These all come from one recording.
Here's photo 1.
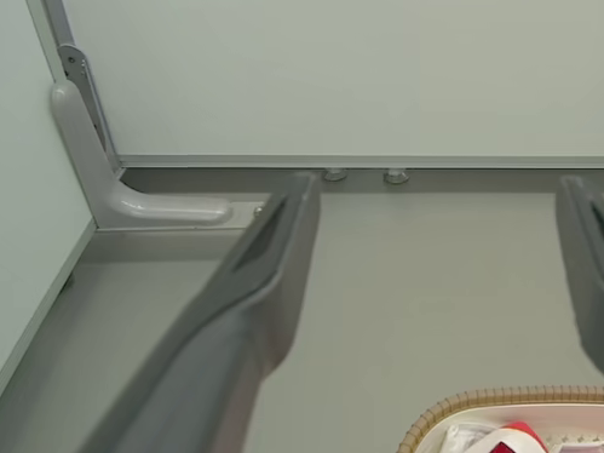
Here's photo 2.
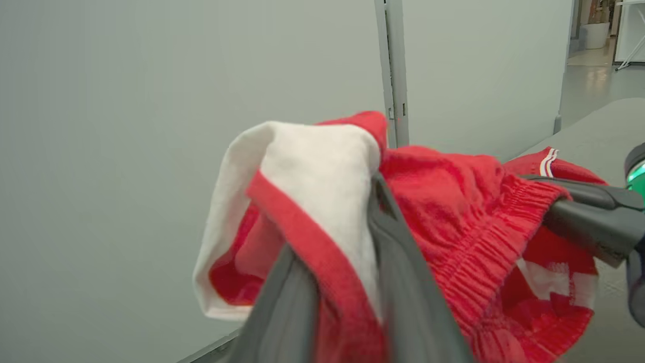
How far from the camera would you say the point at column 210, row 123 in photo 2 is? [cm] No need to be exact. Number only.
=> 56
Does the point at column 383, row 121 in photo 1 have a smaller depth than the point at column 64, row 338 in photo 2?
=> no
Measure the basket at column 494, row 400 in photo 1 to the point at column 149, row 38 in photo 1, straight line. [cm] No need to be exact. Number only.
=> 57
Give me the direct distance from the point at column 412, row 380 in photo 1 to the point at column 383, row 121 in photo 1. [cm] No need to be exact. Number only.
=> 33
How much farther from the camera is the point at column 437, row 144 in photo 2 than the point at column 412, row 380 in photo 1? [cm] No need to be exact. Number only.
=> 25
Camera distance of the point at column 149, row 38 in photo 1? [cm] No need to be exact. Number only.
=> 73
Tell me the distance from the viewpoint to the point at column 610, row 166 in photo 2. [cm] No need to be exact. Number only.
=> 55
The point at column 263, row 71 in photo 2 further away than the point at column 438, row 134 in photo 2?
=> no
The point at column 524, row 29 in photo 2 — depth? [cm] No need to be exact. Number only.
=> 92
